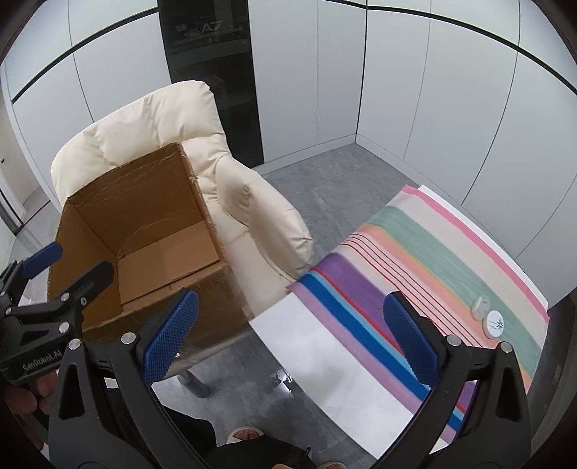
Where in the image can you see the striped cloth?
426,253
depth from camera for pixel 480,214
(in inches) Leave out the unit.
35.8
Where along the depth axis is pixel 411,209, counting from the camera (inches)? Leave out the unit.
19.2
